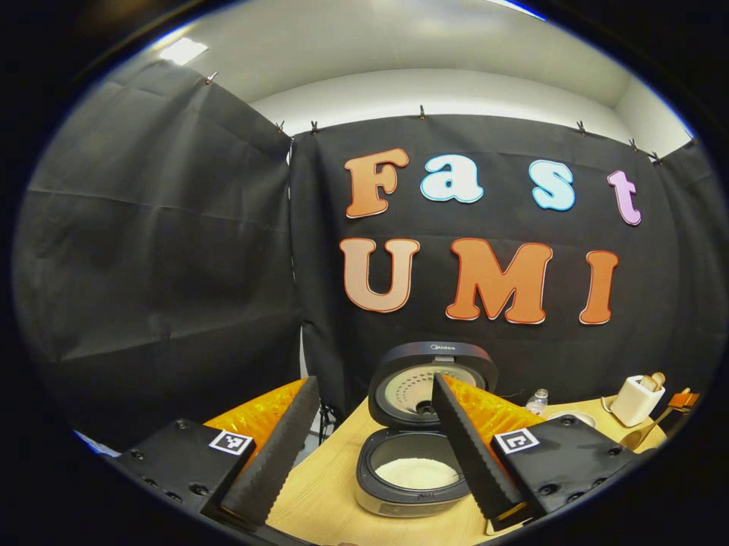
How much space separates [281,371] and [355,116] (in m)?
1.41

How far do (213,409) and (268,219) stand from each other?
858 millimetres

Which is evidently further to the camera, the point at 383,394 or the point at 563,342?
the point at 563,342

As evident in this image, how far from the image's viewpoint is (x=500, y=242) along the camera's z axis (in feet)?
2.34

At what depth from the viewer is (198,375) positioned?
21.61 inches

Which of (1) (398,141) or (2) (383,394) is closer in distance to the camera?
(2) (383,394)

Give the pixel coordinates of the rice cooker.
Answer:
[416, 485]

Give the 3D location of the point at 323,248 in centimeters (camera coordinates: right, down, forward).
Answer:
(-18.2, -12.4, 105.3)

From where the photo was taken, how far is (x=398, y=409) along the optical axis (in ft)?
1.36

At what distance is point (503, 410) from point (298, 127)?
4.891 ft

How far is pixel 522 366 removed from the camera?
0.65 metres

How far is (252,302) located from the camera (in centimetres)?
82.3

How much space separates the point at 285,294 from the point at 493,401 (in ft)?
3.30

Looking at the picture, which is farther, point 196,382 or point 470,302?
point 470,302

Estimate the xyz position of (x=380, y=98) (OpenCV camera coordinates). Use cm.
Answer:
(7.1, -99.0, 91.5)

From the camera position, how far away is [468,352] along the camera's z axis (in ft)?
1.10

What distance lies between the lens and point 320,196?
3.468ft

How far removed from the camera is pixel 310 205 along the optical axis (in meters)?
1.05
